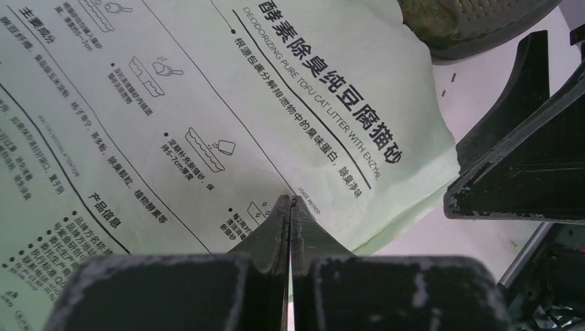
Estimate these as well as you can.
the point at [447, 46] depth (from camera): 8.5 inches
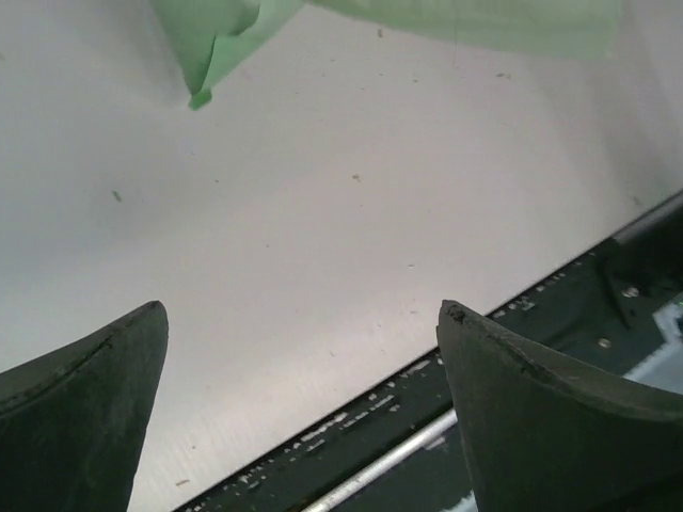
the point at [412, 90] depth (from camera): 15.1 inches
